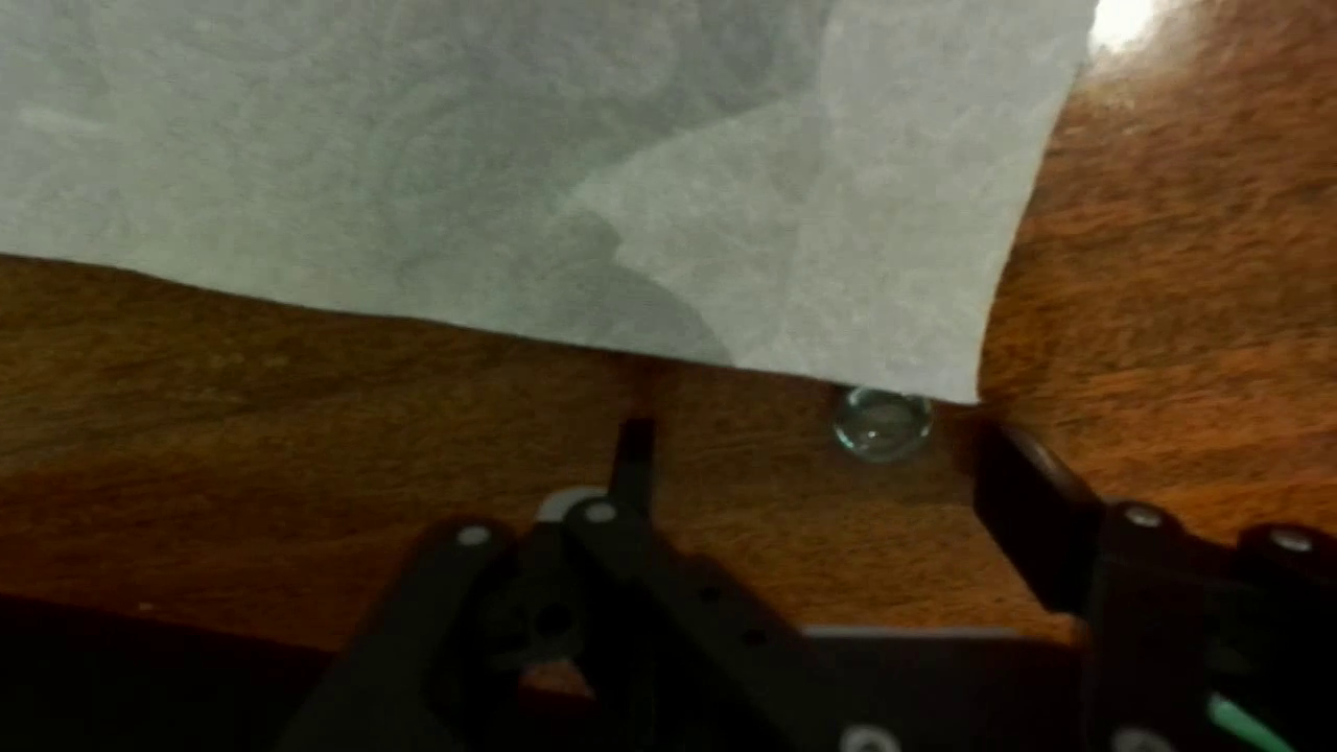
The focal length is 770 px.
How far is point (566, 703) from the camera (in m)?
0.20
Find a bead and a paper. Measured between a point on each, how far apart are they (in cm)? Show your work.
Bead: pixel (882, 426), depth ≈ 16.2 cm
Paper: pixel (521, 167), depth ≈ 14.3 cm
Gap in the image plane ≈ 8.8 cm
Depth gap = 16.2 - 14.3 = 1.9 cm
Distance = sqrt(gap in the image plane^2 + depth gap^2) = sqrt(8.8^2 + 1.9^2) = 9.0 cm
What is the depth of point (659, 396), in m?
0.16
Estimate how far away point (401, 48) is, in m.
0.14
